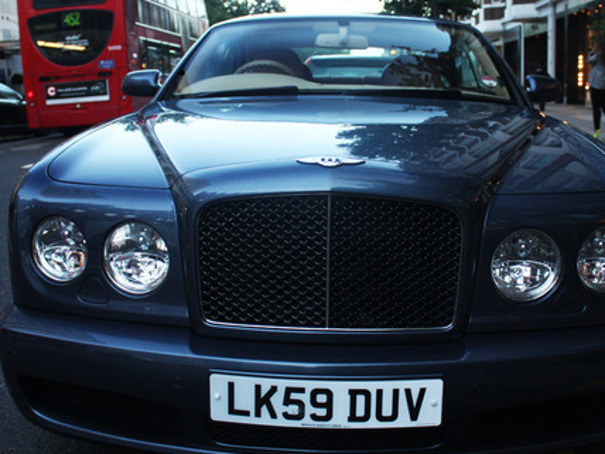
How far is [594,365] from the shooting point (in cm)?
197

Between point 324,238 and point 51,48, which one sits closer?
point 324,238

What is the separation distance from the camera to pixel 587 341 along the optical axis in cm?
198

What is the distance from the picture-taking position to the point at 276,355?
1.94 meters

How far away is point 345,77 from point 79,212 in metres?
1.67

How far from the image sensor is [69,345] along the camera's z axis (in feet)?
6.71

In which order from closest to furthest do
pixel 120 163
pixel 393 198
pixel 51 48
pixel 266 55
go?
1. pixel 393 198
2. pixel 120 163
3. pixel 266 55
4. pixel 51 48

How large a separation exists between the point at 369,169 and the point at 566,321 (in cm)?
66

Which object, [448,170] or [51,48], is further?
[51,48]

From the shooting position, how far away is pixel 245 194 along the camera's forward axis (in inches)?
77.7

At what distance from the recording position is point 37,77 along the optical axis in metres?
15.6

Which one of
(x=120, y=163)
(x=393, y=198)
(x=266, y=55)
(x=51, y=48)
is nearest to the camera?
(x=393, y=198)

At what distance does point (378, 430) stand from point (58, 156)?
1.32m

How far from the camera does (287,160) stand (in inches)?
82.3

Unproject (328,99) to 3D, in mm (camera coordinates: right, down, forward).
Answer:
(106, -515, 3104)

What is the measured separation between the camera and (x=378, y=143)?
226 cm

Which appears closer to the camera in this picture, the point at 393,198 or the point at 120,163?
the point at 393,198

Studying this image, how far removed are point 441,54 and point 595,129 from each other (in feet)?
33.2

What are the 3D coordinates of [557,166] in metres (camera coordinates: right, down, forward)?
(0.76, -0.18, 2.25)

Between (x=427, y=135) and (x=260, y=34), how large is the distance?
5.46 ft

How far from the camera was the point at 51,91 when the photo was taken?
615 inches

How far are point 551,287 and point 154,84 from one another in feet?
8.06

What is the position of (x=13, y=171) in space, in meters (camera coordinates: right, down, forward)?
(-3.94, -0.76, 10.66)
